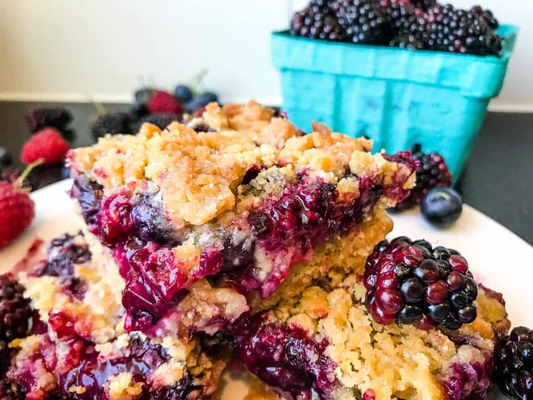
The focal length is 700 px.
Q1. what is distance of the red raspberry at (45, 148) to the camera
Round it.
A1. Estimated at 34 centimeters.

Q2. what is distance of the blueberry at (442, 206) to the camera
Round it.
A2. Estimated at 24 centimeters.

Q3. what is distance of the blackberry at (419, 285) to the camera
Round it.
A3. Estimated at 17 centimeters.

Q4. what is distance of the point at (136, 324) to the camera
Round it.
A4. Estimated at 18 centimeters.

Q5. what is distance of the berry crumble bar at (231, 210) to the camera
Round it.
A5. Estimated at 18 centimeters.

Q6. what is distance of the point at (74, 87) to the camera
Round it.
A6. Estimated at 46 centimeters.

